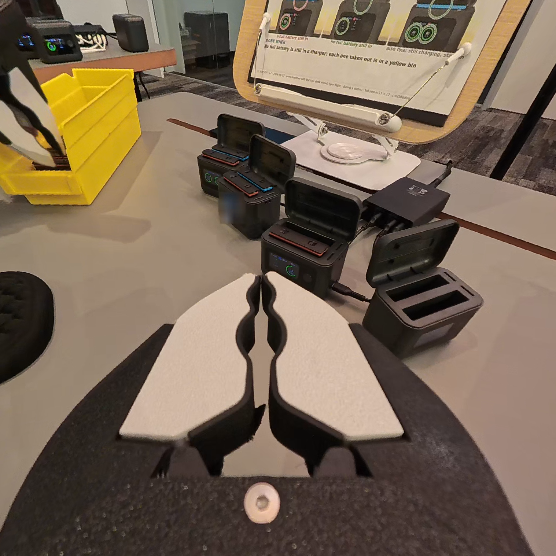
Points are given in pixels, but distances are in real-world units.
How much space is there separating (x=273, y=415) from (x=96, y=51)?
92.7cm

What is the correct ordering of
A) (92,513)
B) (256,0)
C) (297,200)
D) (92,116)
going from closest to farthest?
(92,513), (297,200), (92,116), (256,0)

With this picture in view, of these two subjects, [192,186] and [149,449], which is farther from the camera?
[192,186]

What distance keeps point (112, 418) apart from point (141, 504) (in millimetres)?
23

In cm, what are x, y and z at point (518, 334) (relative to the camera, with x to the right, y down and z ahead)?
(21.5, 5.3, 27.5)

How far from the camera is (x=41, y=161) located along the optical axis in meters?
0.347

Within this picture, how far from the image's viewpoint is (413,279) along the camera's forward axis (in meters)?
0.249

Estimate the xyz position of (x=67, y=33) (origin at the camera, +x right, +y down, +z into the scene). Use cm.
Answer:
(-41.3, -47.3, 58.5)

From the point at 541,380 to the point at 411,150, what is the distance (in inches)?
99.19

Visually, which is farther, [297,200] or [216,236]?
[216,236]

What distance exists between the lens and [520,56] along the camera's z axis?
2998mm

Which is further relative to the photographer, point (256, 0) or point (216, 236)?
point (256, 0)

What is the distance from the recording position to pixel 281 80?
43.0 cm

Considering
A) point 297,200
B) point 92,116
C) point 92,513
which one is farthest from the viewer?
point 92,116

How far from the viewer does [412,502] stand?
4.9cm

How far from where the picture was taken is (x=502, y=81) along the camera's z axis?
3144 millimetres

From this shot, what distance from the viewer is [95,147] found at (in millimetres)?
404

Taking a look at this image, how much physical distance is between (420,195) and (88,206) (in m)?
0.444

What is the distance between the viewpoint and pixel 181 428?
62 mm

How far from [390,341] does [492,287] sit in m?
0.162

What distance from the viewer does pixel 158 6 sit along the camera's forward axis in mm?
3498

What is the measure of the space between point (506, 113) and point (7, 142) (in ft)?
13.479

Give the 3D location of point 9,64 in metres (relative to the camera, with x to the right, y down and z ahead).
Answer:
(-0.277, -0.217, 0.303)
